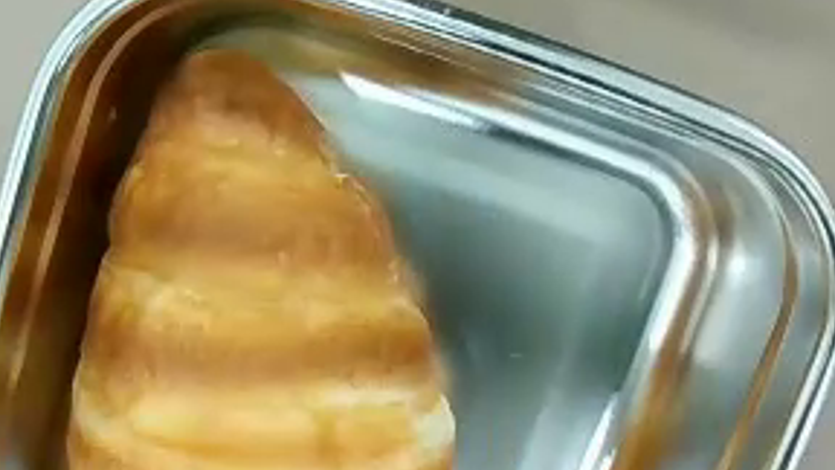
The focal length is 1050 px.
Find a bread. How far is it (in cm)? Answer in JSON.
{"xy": [259, 416], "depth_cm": 16.8}
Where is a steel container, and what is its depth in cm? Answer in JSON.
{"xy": [784, 271], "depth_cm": 16.0}
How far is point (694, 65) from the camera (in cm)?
19.5
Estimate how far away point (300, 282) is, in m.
0.173
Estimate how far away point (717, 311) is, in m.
0.183
